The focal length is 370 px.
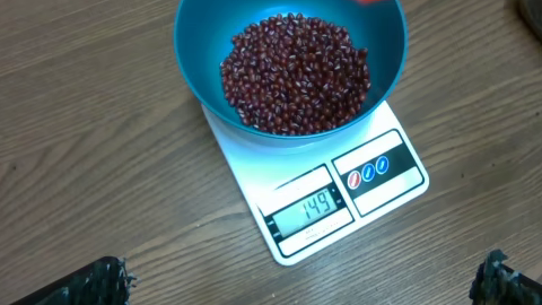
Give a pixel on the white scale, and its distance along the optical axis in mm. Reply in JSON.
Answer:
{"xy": [333, 199], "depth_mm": 314}

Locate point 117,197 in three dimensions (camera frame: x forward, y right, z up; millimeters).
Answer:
(342, -136, -40)

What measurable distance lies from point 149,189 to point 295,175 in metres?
0.133

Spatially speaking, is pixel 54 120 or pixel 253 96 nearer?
pixel 253 96

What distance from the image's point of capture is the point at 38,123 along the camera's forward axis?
0.368 meters

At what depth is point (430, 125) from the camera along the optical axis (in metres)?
0.348

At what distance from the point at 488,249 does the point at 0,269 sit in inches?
16.61

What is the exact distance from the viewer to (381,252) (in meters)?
0.316

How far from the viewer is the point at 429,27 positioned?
0.380 m

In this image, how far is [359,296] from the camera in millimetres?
307

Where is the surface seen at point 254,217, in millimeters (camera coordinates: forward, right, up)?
(330, -14, -58)

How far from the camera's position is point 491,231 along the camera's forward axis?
316 mm

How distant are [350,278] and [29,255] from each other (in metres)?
0.275

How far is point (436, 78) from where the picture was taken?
36.2 cm

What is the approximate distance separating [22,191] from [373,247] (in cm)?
31.8

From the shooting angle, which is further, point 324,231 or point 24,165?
point 24,165

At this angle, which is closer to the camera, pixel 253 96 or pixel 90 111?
pixel 253 96

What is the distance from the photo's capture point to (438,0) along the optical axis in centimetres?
39.0
